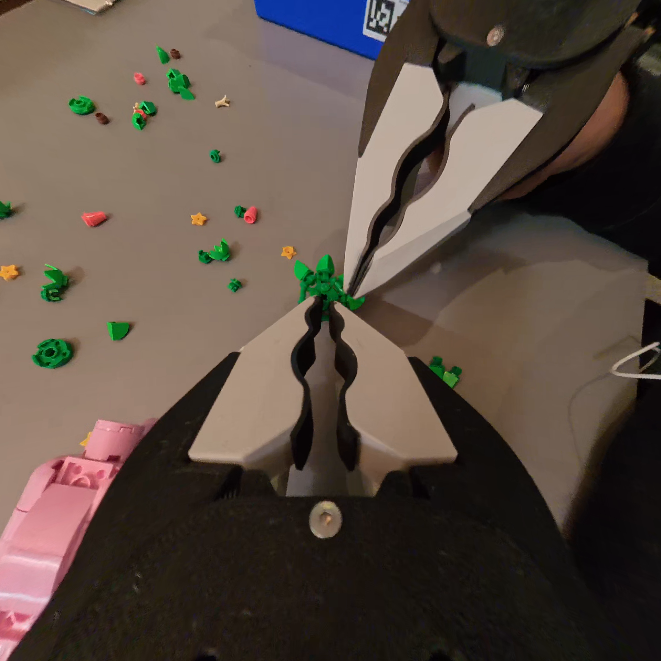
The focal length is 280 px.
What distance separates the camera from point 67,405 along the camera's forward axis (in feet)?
0.467

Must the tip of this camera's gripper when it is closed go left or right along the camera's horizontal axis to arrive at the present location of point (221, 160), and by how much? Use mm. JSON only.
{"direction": "left", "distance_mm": 83}

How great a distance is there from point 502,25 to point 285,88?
204 millimetres

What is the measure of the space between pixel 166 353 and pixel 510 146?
0.190m

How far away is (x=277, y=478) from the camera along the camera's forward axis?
0.070 m

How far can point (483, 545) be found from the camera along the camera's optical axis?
0.047 meters

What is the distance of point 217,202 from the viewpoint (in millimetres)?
197

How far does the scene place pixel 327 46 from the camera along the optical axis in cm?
27.5

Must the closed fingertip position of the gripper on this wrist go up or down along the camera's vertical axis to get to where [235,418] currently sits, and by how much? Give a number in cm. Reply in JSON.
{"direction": "down", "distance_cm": 3.8}

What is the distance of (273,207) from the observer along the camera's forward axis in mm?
200

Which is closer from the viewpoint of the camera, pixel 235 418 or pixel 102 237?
pixel 235 418

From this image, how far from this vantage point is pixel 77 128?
0.681 ft

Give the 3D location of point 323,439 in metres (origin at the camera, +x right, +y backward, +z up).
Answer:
(-0.004, -0.149, -0.058)

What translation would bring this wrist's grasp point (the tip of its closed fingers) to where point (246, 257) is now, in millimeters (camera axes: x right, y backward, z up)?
(-56, -31, 34)

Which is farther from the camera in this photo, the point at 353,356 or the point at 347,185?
the point at 347,185

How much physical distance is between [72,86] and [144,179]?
0.117 m

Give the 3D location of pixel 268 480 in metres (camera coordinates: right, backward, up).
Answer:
(-0.013, -0.059, -0.032)

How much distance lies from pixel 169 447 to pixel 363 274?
0.106 metres

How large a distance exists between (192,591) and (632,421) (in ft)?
0.747

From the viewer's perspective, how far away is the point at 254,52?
0.260m

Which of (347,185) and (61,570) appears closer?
(61,570)

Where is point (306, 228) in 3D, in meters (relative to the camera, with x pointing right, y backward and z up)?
(-0.017, -0.196, 0.072)

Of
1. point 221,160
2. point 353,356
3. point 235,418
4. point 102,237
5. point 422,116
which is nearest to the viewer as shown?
point 235,418

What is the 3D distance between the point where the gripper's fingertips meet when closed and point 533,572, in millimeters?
125

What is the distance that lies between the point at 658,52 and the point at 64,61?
52.9 cm

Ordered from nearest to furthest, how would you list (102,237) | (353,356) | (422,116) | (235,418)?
(235,418) < (353,356) < (422,116) < (102,237)

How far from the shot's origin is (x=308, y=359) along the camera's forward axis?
9.9 centimetres
